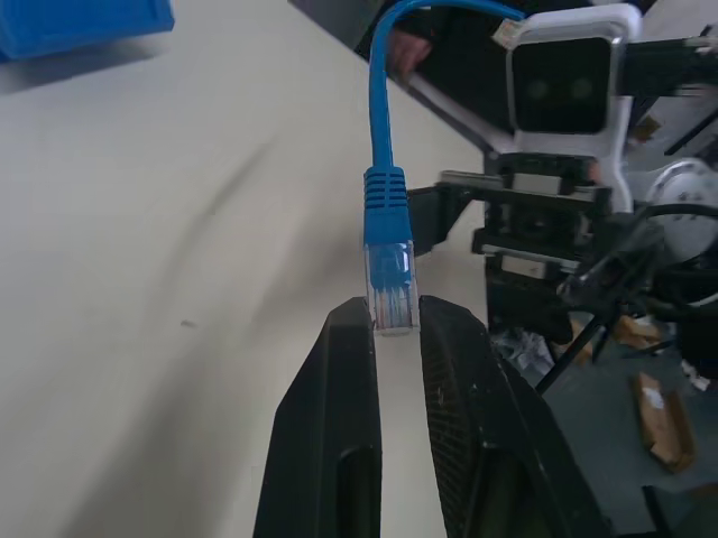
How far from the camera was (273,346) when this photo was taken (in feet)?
0.656

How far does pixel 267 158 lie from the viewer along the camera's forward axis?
29.7 centimetres

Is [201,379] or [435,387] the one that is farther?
[201,379]

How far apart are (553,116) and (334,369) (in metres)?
0.171

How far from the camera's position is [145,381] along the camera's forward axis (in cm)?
15.7

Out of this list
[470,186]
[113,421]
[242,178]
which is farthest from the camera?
[242,178]

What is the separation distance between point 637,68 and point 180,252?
0.204 meters

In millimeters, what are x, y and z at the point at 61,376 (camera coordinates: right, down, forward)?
(-97, 35, 143)

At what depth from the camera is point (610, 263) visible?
0.141 m

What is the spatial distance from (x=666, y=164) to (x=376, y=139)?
223 millimetres

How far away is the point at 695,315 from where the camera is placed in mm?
298

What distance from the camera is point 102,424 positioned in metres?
0.141

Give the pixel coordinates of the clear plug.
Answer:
[392, 289]

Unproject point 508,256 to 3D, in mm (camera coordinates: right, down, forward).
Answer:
(64, -6, 190)

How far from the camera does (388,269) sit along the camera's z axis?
0.320 feet

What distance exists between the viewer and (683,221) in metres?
0.259

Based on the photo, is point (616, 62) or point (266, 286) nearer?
point (616, 62)
